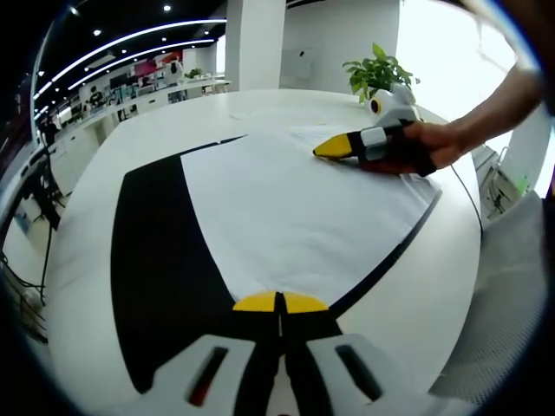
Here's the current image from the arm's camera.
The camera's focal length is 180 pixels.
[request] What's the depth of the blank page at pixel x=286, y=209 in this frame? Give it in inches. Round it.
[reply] 7
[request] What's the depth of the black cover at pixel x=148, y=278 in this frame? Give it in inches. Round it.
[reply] 5
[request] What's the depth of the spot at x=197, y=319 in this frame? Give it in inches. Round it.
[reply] 4
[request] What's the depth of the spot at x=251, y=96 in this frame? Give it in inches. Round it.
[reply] 28
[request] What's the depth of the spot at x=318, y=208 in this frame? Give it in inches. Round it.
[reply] 7
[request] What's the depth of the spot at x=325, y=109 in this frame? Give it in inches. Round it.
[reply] 23
